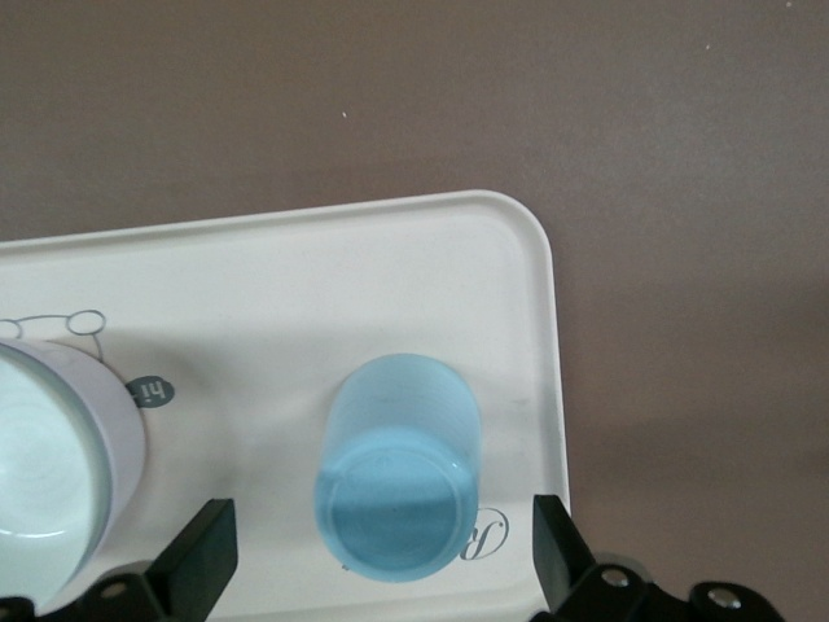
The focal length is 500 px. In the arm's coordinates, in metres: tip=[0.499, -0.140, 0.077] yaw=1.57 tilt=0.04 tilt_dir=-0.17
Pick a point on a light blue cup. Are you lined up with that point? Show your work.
Light blue cup: at (395, 495)
Spot straight below the gripper: (387, 506)
Error right in the picture ≈ 0.003 m
Error up in the picture ≈ 0.006 m
Picture right, in the arm's axes = (cos(yaw), sin(yaw)) = (cos(1.57), sin(1.57)) = (0.001, 1.000)
Picture up, in the arm's axes = (-sin(yaw), cos(yaw)) = (-1.000, 0.001)
Move = error right · picture right + error up · picture up = 0.003 · (0.001, 1.000) + 0.006 · (-1.000, 0.001) = (-0.006, 0.003) m
New position = tip + move = (0.499, -0.140) + (-0.006, 0.003) = (0.493, -0.137) m
Distance to move = √((-0.006)² + 0.003²) = 0.007 m
Lined up (within 0.02 m)? 0.007 < 0.02, so yes
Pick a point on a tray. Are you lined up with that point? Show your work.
Tray: at (235, 323)
Spot straight below the gripper: (387, 506)
Error right in the picture ≈ -0.078 m
Error up in the picture ≈ 0.050 m
Picture right, in the arm's axes = (cos(yaw), sin(yaw)) = (cos(1.57), sin(1.57)) = (0.001, 1.000)
Picture up, in the arm's axes = (-sin(yaw), cos(yaw)) = (-1.000, 0.001)
Move = error right · picture right + error up · picture up = -0.078 · (0.001, 1.000) + 0.050 · (-1.000, 0.001) = (-0.050, -0.078) m
New position = tip + move = (0.499, -0.140) + (-0.050, -0.078) = (0.449, -0.218) m
Distance to move = √((-0.050)² + (-0.078)²) = 0.093 m
Lined up (within 0.02 m)? 0.093 ≥ 0.02, so no
